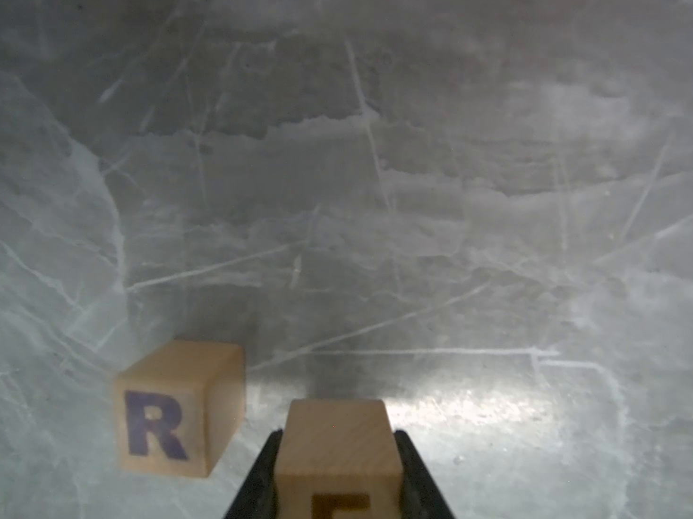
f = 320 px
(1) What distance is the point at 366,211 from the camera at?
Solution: approx. 0.106 m
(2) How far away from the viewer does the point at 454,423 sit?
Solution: approx. 0.114 m
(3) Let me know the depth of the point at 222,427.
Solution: approx. 0.100 m
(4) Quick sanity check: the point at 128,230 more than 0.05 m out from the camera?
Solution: yes
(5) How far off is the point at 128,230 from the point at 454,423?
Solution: approx. 0.135 m
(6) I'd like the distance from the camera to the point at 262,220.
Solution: approx. 0.109 m
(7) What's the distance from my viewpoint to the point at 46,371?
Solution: approx. 0.125 m
